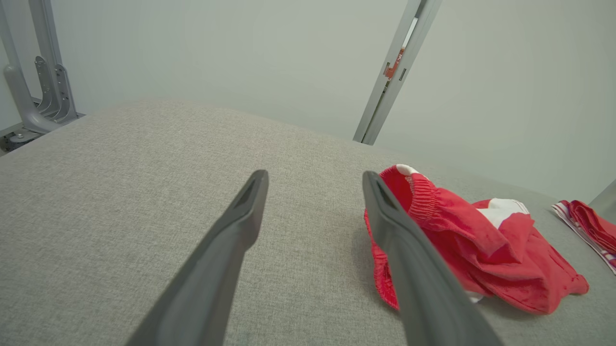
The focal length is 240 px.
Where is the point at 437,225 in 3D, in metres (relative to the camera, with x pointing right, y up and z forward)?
(0.103, -0.047, 0.184)

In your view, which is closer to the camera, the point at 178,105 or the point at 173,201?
the point at 173,201

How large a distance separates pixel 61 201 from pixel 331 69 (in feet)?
2.118

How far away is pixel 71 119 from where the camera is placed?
78.1cm

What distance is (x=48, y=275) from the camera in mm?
154

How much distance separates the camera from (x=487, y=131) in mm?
754

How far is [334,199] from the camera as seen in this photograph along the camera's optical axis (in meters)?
0.290

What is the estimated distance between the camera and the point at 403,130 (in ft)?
2.526

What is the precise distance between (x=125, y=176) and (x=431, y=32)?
2.444ft

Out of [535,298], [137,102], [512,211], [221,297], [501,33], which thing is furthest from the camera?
[501,33]

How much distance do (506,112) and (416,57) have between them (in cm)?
35.1

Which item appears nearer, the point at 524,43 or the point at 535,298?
the point at 535,298

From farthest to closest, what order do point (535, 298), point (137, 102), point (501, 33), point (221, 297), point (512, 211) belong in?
point (501, 33) → point (137, 102) → point (512, 211) → point (535, 298) → point (221, 297)

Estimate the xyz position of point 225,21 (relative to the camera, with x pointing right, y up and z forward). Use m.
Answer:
(-0.223, 0.394, 0.632)

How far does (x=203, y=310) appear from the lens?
5.7cm

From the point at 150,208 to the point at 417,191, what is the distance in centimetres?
23.9

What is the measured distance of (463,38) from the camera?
0.619 meters

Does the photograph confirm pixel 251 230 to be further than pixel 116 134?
No

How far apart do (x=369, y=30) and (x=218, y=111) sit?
0.467 m

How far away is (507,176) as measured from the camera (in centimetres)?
83.8

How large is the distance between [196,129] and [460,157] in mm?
841

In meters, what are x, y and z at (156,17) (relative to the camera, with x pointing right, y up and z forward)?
(-0.419, 0.412, 0.632)

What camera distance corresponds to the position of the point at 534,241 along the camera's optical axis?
256mm
